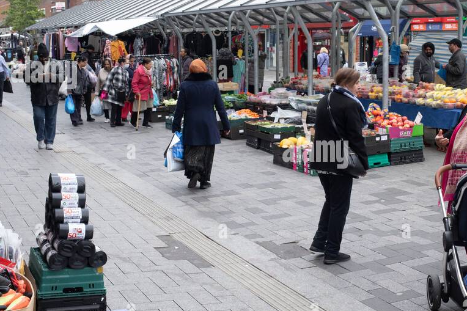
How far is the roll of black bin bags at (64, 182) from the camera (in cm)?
591.8
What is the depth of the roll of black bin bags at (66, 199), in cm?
579.3
